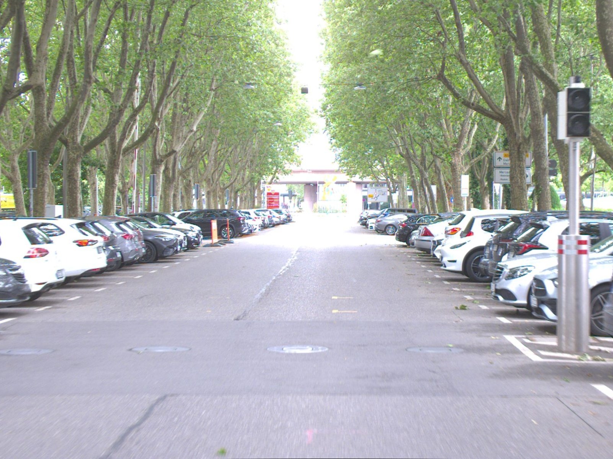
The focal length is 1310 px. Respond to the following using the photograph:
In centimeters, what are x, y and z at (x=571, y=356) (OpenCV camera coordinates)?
(288, 137, 1420)

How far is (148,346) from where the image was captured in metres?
15.2

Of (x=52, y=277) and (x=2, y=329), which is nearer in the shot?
(x=2, y=329)

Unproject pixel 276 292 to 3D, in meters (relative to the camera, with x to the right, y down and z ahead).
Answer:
(-0.57, 1.17, 24.75)

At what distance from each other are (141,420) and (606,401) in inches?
147

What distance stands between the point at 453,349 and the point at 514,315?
16.9 ft

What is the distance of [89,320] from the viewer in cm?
1854

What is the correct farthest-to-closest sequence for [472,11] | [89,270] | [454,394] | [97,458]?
[472,11]
[89,270]
[454,394]
[97,458]

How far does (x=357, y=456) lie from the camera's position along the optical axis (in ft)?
26.6

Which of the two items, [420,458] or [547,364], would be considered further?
[547,364]

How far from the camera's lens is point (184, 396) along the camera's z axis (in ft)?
35.5

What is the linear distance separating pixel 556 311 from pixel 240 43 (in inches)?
1961

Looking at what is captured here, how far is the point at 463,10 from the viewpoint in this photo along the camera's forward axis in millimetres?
61008

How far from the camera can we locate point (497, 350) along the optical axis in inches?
576

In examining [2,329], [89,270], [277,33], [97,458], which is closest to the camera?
[97,458]

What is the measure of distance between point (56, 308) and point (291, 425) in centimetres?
1215

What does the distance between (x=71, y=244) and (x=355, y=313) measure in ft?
28.9

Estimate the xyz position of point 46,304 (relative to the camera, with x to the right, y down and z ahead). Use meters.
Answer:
(-4.28, 1.23, 21.73)

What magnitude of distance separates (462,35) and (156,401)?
5233 cm

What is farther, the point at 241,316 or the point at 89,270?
the point at 89,270

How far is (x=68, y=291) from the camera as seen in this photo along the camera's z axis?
2545 centimetres

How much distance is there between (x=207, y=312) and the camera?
19928 mm

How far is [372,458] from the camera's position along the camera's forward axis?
8.05 metres
